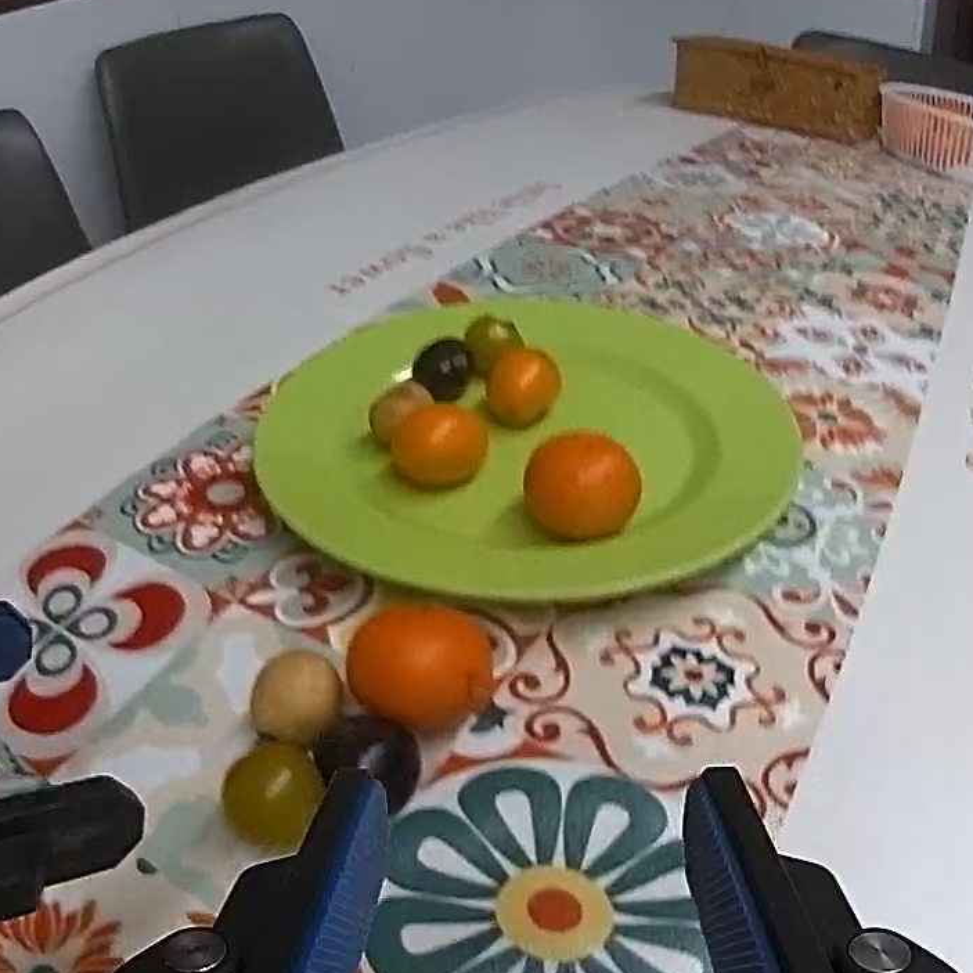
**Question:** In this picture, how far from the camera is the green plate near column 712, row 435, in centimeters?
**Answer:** About 34.9 cm

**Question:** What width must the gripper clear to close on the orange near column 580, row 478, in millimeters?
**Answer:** About 40 mm

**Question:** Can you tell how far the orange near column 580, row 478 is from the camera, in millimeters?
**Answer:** About 286 mm

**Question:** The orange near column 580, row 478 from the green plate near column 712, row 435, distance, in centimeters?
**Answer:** About 9.0 cm

